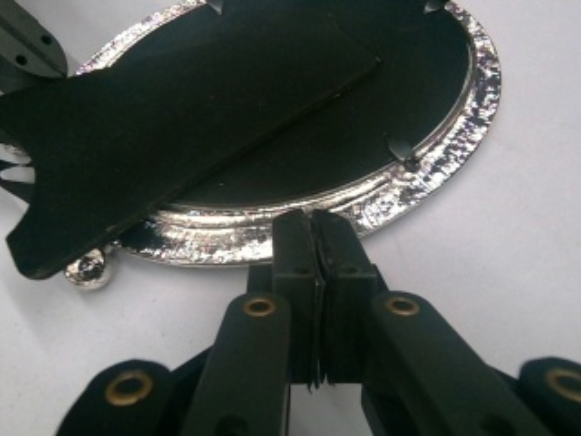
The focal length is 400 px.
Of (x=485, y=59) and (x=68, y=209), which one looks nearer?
(x=68, y=209)

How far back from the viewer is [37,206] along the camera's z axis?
0.097m

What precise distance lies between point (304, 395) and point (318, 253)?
4.0cm

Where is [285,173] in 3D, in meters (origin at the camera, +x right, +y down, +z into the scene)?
(-0.001, -0.013, 0.118)

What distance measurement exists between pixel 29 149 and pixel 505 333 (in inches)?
5.56

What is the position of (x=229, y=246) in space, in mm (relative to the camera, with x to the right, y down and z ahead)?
(-17, 8, 106)

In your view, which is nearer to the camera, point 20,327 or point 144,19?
point 20,327

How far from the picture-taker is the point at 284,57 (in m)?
0.141

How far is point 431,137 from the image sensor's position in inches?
5.12

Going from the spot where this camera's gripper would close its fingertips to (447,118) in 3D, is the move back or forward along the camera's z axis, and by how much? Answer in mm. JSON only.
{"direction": "forward", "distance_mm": 22}

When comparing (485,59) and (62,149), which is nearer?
(62,149)

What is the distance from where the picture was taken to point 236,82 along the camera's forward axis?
0.131 meters

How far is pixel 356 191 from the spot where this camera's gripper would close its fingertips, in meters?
0.022

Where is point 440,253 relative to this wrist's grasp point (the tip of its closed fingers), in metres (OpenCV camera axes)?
(0.041, 0.004, 0.008)

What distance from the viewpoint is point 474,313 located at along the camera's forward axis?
0.113 metres

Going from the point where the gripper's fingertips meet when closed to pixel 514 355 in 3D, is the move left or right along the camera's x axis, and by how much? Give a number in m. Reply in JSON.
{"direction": "right", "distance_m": 0.056}

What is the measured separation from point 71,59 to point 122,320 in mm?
109

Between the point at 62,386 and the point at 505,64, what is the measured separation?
19.4cm

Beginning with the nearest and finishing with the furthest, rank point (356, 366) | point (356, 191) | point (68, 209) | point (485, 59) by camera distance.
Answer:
point (356, 366) → point (68, 209) → point (356, 191) → point (485, 59)

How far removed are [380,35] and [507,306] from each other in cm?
10.8

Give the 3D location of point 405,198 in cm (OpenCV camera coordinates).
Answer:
(3.5, -0.6, 12.2)

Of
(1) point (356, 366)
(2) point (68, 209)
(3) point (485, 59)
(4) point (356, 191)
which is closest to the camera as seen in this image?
(1) point (356, 366)

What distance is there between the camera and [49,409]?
0.299ft

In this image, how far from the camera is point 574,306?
116mm

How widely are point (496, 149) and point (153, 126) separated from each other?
11.8 centimetres

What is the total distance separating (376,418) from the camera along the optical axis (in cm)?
6.4

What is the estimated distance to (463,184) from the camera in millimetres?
135
